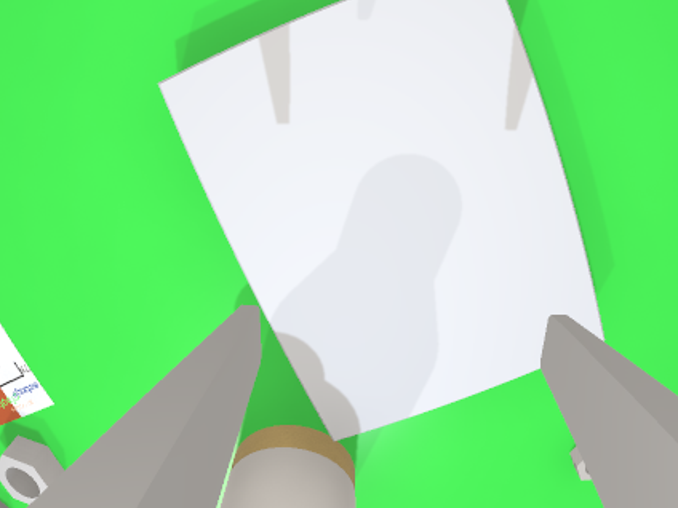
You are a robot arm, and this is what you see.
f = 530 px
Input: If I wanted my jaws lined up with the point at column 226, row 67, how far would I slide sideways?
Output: Just about 50 mm left.
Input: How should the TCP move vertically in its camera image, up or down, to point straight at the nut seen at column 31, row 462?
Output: Go down to aim at the nut seen at column 31, row 462.
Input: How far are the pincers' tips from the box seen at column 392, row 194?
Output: roughly 63 mm
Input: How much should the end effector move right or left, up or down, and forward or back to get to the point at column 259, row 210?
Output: Estimate: 41 mm left, 14 mm up and 59 mm forward.
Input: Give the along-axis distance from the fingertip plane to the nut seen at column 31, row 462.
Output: Still 65 mm.
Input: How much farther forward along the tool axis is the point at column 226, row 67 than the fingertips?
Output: Approximately 58 mm.
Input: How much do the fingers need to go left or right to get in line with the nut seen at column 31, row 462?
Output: Roughly 168 mm left.
